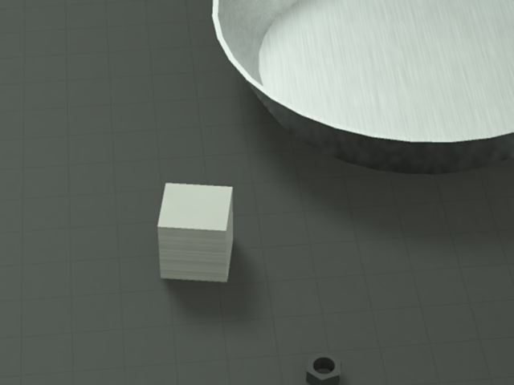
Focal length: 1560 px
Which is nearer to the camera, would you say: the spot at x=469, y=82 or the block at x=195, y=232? The block at x=195, y=232
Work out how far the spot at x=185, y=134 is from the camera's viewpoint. 895mm
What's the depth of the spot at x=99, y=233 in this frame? 836mm
